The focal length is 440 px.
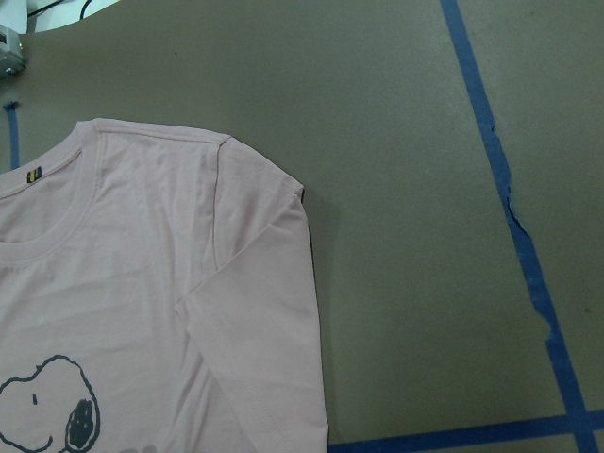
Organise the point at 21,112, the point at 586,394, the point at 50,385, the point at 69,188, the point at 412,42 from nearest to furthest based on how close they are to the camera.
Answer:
the point at 586,394 → the point at 412,42 → the point at 50,385 → the point at 69,188 → the point at 21,112

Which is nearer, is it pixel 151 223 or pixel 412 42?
pixel 412 42

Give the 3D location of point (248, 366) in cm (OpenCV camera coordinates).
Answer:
(-3.7, 9.6, 29.6)

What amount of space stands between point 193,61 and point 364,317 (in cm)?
24.9

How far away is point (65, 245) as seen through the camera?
37.4 centimetres

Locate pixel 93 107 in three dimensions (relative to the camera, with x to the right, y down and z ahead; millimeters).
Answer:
(-187, -106, 391)

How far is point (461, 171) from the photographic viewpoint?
280 mm

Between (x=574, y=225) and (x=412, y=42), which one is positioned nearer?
(x=574, y=225)

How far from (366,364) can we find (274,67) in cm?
22.8

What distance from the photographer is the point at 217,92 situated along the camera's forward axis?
0.351 metres

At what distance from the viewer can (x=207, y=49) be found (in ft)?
1.185

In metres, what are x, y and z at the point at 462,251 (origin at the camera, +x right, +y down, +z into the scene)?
(0.099, 0.016, 0.272)

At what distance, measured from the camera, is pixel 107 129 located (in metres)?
0.380

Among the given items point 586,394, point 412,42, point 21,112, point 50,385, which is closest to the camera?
point 586,394

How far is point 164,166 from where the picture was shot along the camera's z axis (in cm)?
35.5

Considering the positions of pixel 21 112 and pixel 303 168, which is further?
pixel 21 112

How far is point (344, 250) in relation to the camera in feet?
0.973

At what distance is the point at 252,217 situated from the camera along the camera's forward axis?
0.322m

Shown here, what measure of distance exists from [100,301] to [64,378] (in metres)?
0.069

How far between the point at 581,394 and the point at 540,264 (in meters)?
0.074

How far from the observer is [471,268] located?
269 millimetres

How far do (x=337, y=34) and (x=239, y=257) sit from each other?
7.12 inches

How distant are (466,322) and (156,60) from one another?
322 millimetres
